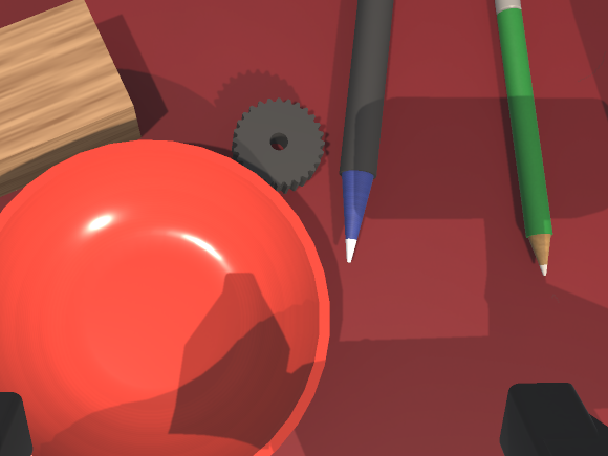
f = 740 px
The range from the camera to the bowl at 148,317 is 22cm.
Relative to the camera, pixel 319,389 sits at a depth of 23cm.
The marker at 365,104 is at a depth of 24cm.
The gear at 284,133 sits 23cm from the camera.
From the gear at 284,133 to the marker at 365,104 it is 3cm.
The distance between the lens and the pen at 523,122 is 25cm.
The range offset of pixel 136,46 beyond pixel 6,325 is 4cm.
Measured from the camera, pixel 185,375 is 22cm away.
